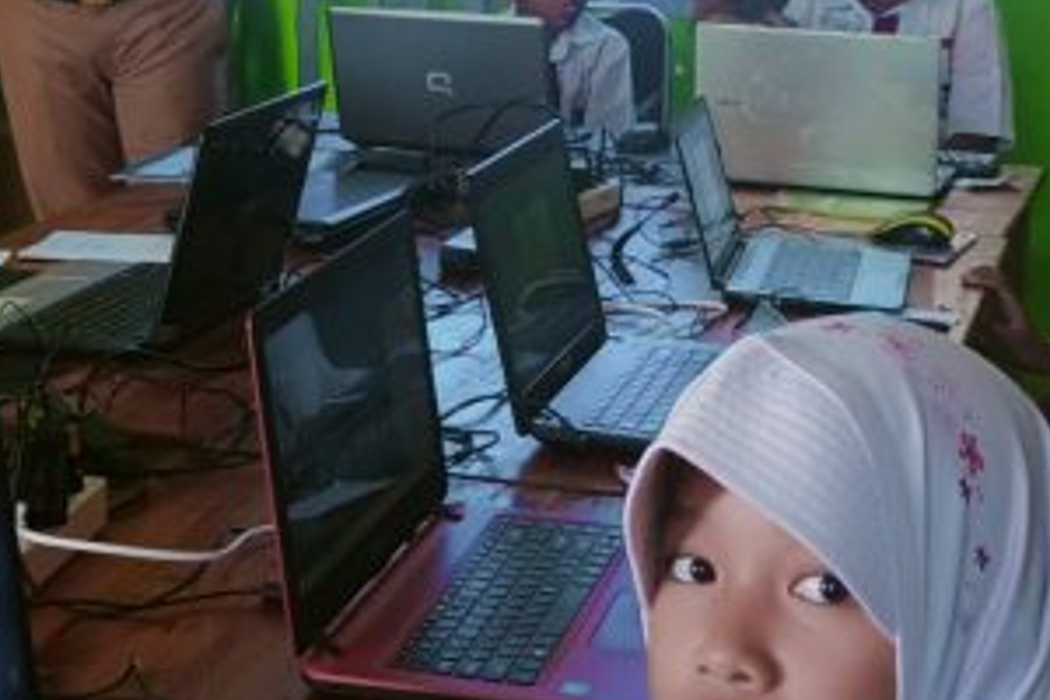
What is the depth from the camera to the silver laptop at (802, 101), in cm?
321.7
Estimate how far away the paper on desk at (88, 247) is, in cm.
277.1
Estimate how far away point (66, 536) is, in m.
1.779
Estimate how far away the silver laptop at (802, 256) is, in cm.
272.5
